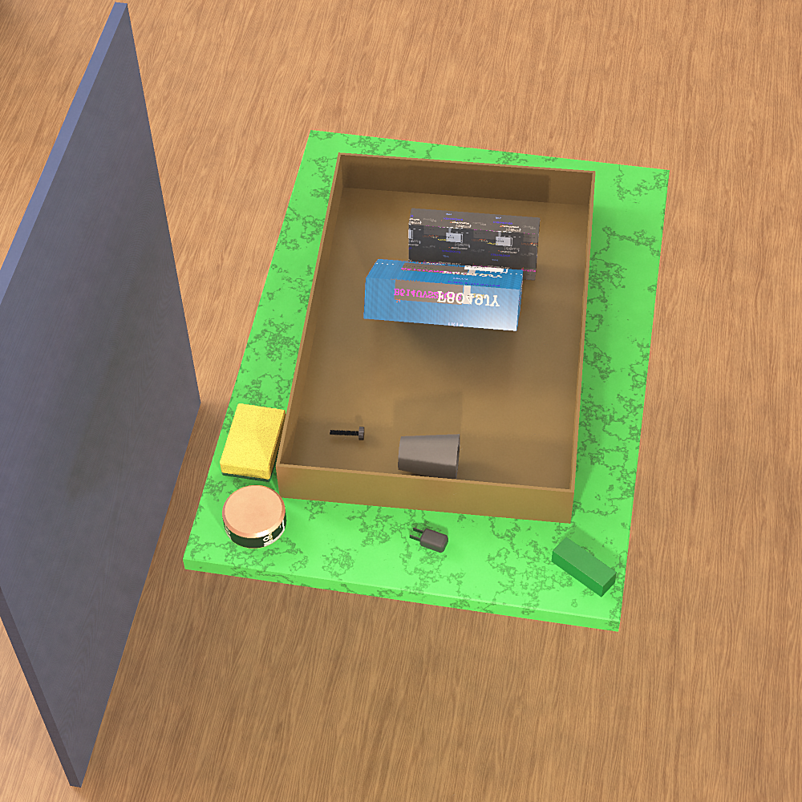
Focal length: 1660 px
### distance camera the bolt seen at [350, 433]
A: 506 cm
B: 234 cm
B

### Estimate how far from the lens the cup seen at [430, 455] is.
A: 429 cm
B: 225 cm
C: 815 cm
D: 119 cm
B

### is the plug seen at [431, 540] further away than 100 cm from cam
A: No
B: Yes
B

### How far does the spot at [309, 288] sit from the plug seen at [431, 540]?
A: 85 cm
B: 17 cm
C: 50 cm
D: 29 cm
C

